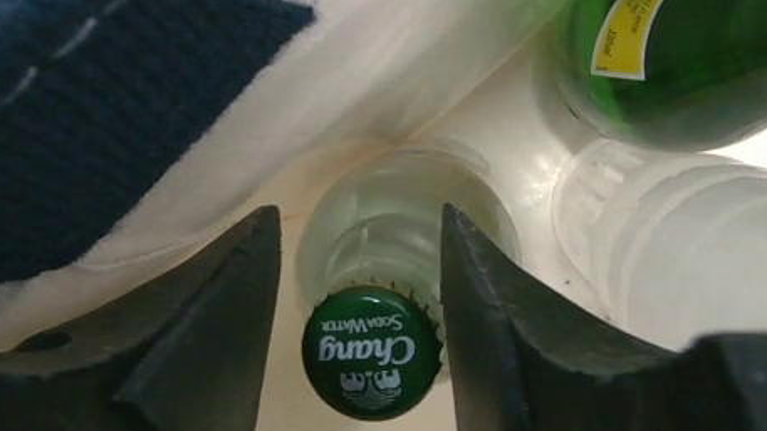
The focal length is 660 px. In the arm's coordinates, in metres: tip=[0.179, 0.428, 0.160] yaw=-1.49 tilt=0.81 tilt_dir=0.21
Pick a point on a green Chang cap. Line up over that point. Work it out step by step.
Green Chang cap: pixel (371, 353)
Spot straight below the gripper: (366, 213)
Gap right in the image ≈ 0.007 m
Gap up in the image ≈ -0.020 m
Image right, in the arm's axes = (cos(yaw), sin(yaw)) = (cos(-1.49), sin(-1.49)) = (0.081, -0.997)
Image up, in the arm's axes = (-sin(yaw), cos(yaw)) = (0.997, 0.081)
Move = gap right × image right + gap up × image up = 0.007 × (0.081, -0.997) + (-0.020) × (0.997, 0.081) = (-0.019, -0.009) m
Goal = tip + move = (0.179, 0.428) + (-0.019, -0.009) = (0.160, 0.419) m
Length of the move = √((-0.019)² + (-0.009)²) = 0.021 m
Lined up before the move (within 0.02 m)? 0.021 ≥ 0.02, so no
